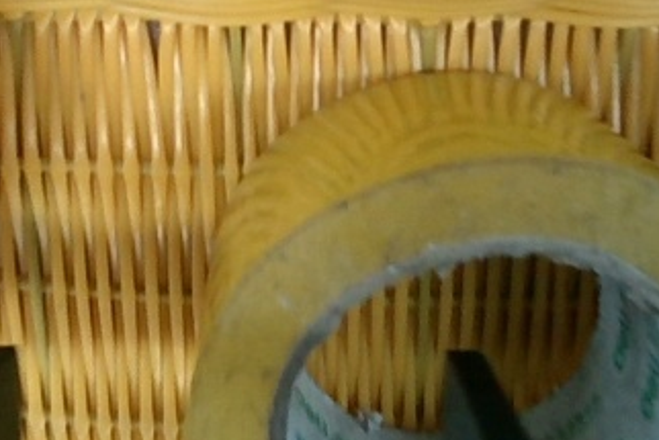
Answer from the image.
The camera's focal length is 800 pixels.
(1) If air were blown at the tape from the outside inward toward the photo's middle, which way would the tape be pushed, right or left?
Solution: left
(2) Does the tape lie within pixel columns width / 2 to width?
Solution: yes
